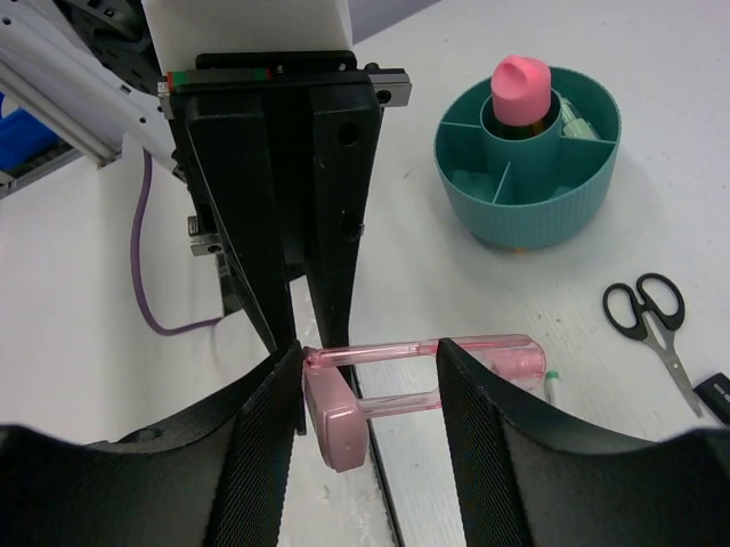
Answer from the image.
Should the robot move its gripper left or right to get away from the teal organizer seen at (536, 211)?
Left
From the camera's view, to reach the teal organizer seen at (536, 211), which way must the pink tube seen at (340, 429) travel horizontally?
Right
On screen, must the teal organizer seen at (536, 211) move down or up to reach the pink tube seen at (340, 429)?
Down
Is the teal organizer seen at (536, 211) farther from the camera or closer to it than the pink tube seen at (340, 429)?
Farther
